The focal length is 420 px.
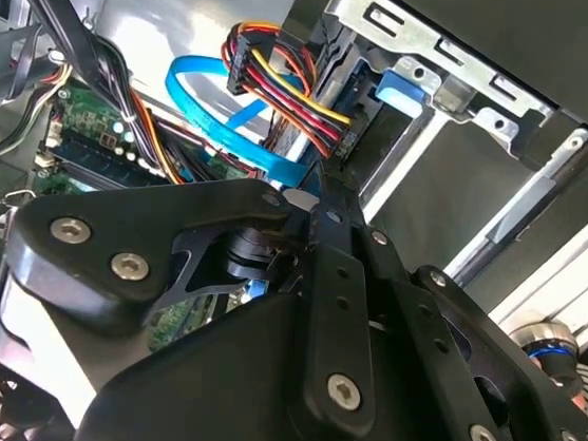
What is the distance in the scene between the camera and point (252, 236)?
11.1cm

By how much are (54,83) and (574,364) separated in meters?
0.498

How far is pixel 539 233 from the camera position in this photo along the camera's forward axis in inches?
6.02

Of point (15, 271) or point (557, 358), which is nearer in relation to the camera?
point (15, 271)

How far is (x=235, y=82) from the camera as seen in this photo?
15.3 cm

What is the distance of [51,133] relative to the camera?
300mm

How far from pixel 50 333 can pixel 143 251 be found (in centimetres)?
2.0

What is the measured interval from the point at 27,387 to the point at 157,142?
0.790 ft

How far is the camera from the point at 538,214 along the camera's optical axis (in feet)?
0.489

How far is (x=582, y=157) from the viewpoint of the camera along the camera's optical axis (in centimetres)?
14.1

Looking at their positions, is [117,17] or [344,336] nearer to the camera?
[344,336]

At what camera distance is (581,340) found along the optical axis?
1.384ft

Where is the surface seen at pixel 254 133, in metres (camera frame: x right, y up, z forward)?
(-0.029, 0.066, 0.315)

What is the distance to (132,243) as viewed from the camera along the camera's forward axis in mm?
80

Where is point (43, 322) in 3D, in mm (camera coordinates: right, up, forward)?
(-42, -17, 71)

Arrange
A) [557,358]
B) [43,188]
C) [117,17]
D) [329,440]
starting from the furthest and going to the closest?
[557,358]
[43,188]
[117,17]
[329,440]

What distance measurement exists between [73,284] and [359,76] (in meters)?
0.123

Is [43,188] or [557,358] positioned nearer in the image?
[43,188]

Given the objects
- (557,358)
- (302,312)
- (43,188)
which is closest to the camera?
(302,312)

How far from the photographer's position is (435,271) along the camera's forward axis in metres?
0.125

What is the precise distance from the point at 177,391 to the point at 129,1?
28.9cm

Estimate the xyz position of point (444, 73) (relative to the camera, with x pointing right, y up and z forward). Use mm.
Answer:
(52, 51, 141)
